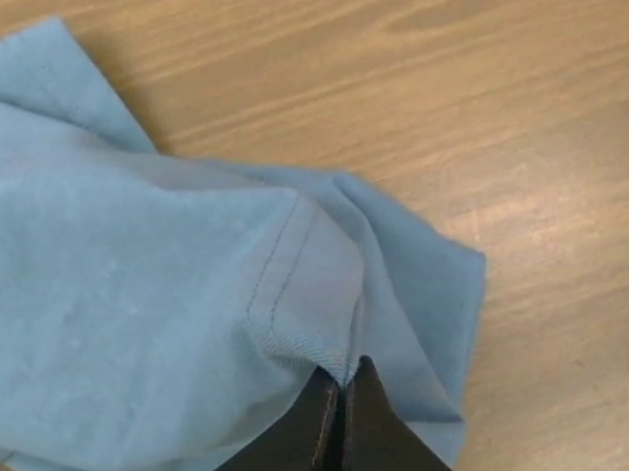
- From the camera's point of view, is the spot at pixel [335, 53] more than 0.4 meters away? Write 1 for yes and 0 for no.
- 0
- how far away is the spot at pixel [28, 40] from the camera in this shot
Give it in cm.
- 26.7 centimeters
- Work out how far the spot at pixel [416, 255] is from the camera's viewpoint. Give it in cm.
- 25.0 centimeters
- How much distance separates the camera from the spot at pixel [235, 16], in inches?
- 10.9 inches
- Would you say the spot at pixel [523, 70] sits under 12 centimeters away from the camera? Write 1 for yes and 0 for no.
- 0
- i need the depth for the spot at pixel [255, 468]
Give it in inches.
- 3.4 inches
